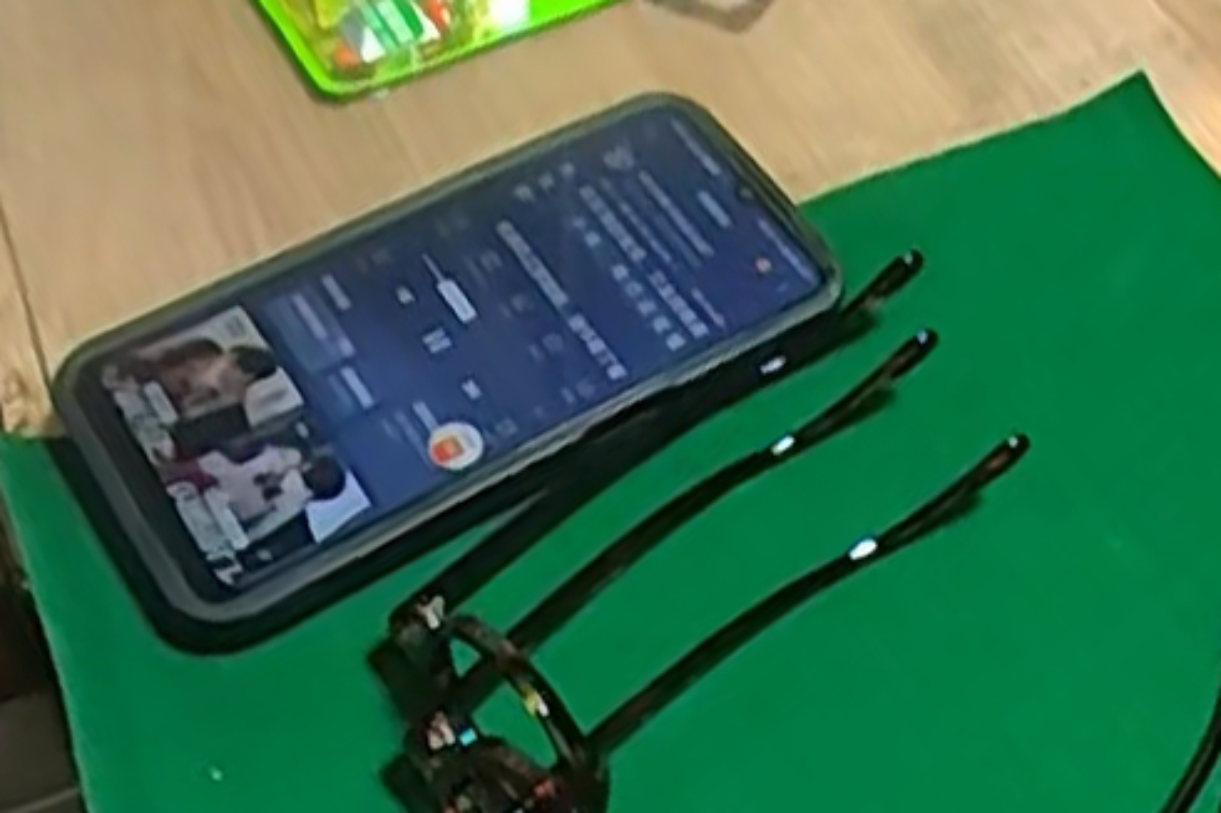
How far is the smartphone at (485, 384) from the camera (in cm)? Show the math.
Edge pixels: (112, 515), (757, 166)
True size parallel to the image plane ≈ 16.7 cm
Size in pixels = sqrt((757 - 112)^2 + (515 - 166)^2) = 733 px
Focal length ≈ 1620 px
Distance = focal length * true size / size in pixels = 1620 * 16.7 / 733 = 36.9 cm
